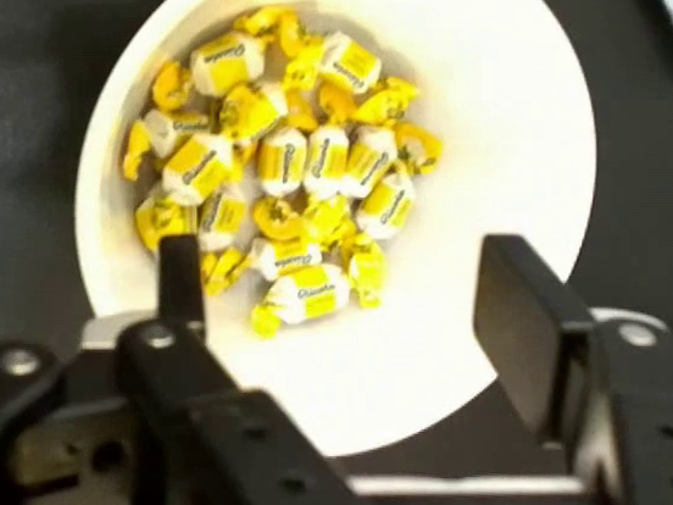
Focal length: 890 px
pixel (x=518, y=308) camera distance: 16 cm
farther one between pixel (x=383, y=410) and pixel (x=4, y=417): pixel (x=383, y=410)
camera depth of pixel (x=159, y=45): 23 cm
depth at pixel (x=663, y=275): 43 cm
